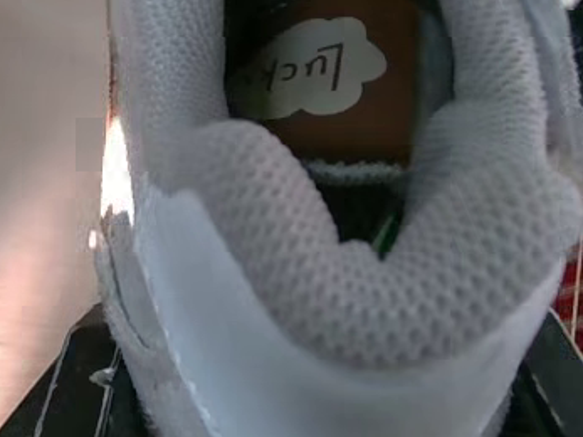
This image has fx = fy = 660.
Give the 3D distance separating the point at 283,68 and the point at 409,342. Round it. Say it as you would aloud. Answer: four centimetres
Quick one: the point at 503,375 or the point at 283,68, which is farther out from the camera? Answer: the point at 283,68
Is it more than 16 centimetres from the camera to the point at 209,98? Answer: no
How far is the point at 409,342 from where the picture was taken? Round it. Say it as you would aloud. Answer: six centimetres
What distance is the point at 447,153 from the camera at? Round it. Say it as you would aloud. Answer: six centimetres
